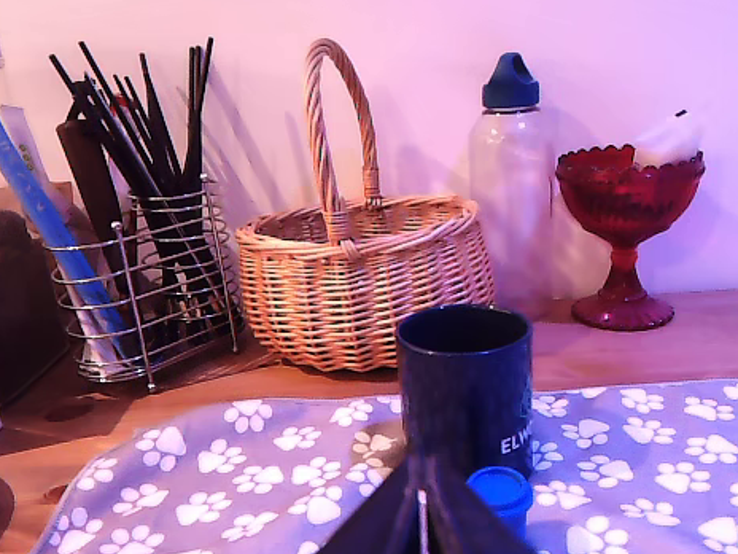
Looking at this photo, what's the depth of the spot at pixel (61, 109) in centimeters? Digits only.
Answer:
71.9
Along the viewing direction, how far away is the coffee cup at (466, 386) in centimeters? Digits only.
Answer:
37.5
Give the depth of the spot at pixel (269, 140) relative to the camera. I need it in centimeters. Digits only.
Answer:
71.1
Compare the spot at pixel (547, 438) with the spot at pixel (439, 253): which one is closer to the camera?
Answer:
spot at pixel (547, 438)
